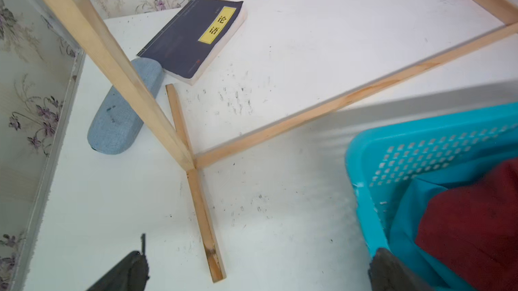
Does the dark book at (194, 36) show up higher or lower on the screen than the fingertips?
In the frame, the dark book at (194, 36) appears higher than the fingertips.
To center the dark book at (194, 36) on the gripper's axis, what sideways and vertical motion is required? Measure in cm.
You'd move 12.0 centimeters left and 4.4 centimeters up.
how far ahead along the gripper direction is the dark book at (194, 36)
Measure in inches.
Roughly 15.5 inches.
